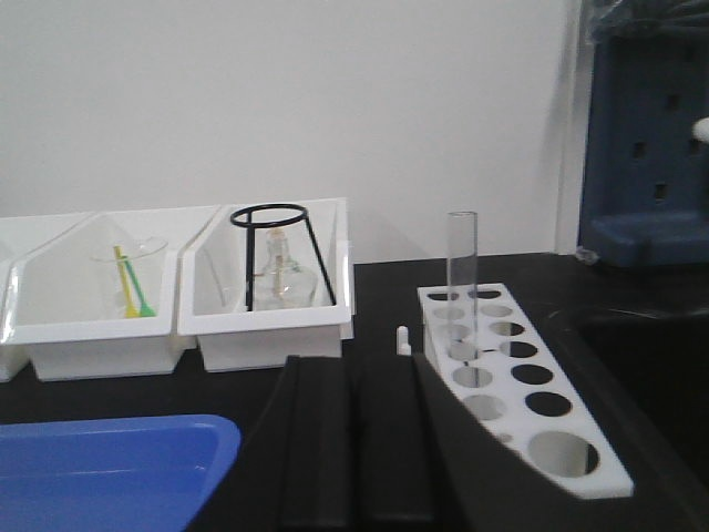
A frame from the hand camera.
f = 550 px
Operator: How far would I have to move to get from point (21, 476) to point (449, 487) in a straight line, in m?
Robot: approx 0.436 m
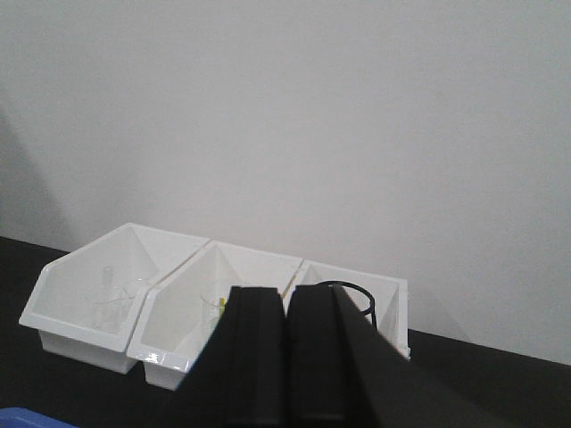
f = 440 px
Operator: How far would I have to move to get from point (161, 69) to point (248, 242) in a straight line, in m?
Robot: approx 0.330 m
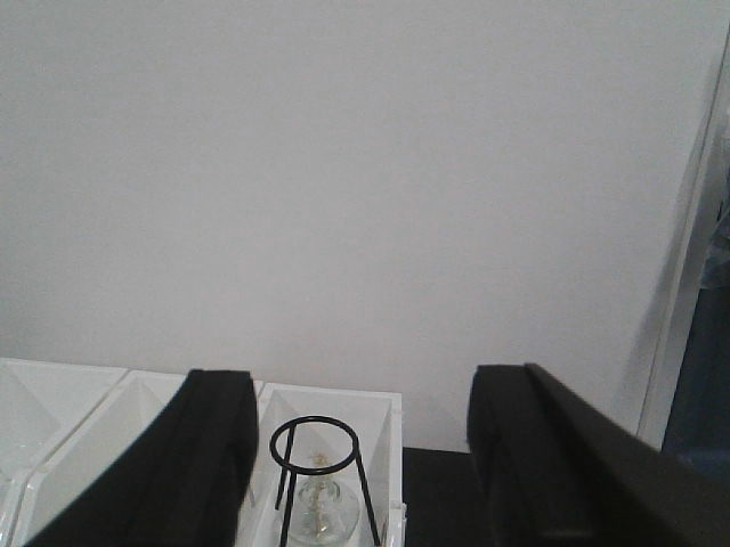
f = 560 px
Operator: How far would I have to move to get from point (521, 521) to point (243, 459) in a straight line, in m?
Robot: approx 0.050 m
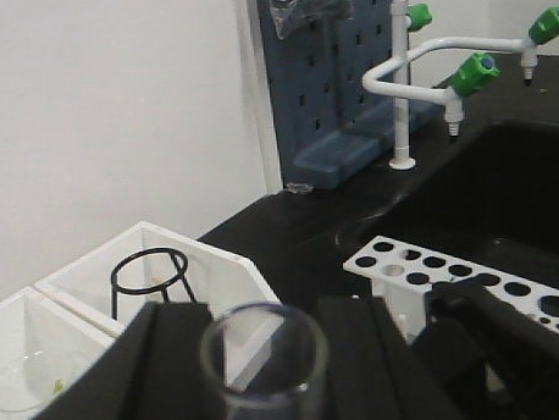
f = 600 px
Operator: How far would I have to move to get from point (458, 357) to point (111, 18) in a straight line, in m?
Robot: approx 0.660 m
